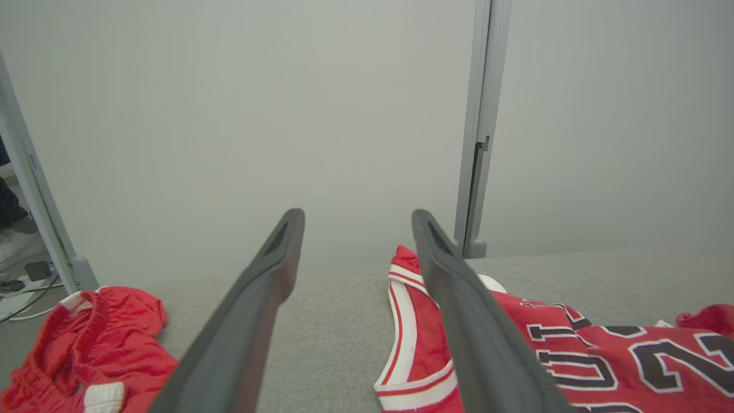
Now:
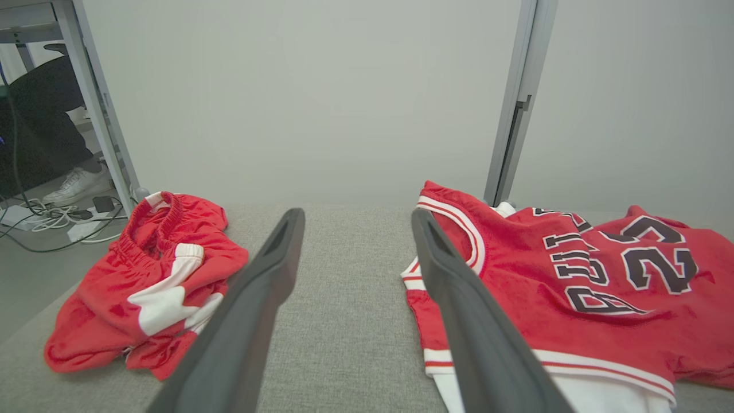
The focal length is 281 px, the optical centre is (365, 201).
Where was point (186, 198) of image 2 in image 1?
[113, 292]
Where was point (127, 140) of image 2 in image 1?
[59, 205]
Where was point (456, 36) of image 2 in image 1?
[412, 84]
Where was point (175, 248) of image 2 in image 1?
[86, 390]
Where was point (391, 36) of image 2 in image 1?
[347, 86]
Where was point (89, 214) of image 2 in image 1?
[21, 285]
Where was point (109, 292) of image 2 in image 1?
out of view
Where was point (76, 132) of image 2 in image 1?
[5, 189]
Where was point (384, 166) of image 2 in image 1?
[350, 214]
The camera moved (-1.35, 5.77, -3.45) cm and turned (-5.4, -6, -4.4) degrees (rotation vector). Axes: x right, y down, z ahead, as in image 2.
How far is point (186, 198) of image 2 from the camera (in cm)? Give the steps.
Same point in image 1: (113, 292)
Lens distortion: too large to triangulate
Estimated depth ≈ 38.4 cm
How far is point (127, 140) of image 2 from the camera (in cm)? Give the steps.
Same point in image 1: (59, 205)
Lens distortion: too large to triangulate
Estimated depth ≈ 73.5 cm
